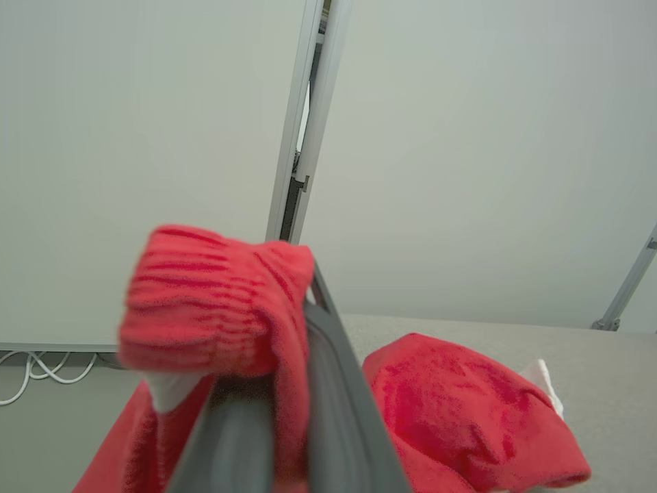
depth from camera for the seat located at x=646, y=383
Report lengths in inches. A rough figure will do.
Maybe 18 inches.
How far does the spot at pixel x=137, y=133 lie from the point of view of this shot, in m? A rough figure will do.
Looks like 0.53 meters.
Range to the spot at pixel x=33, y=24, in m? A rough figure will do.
Somewhere near 0.43 meters.
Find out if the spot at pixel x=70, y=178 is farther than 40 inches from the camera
Nope.
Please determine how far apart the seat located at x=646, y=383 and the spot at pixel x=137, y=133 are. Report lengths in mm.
It's about 829 millimeters.
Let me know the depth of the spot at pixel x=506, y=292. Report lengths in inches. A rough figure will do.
The camera is 38 inches from the spot at pixel x=506, y=292.
